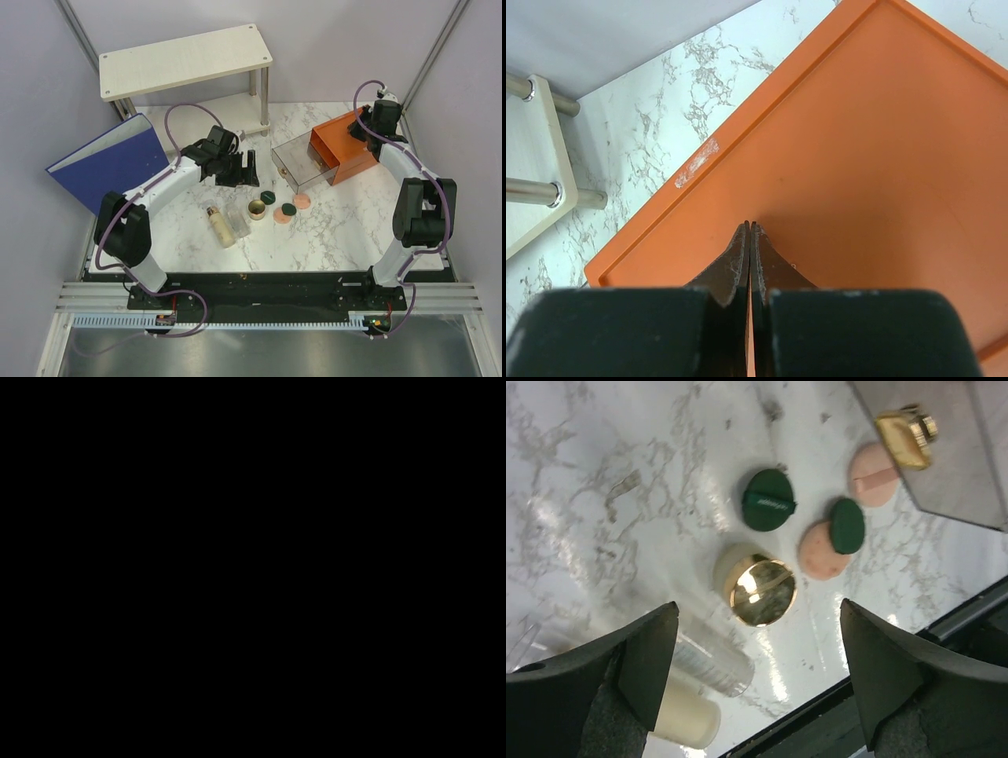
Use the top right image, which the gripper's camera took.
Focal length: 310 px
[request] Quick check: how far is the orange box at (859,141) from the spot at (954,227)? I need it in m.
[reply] 0.056 m
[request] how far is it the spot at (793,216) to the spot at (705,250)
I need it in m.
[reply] 0.053 m
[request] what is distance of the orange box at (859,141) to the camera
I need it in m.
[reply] 0.149 m
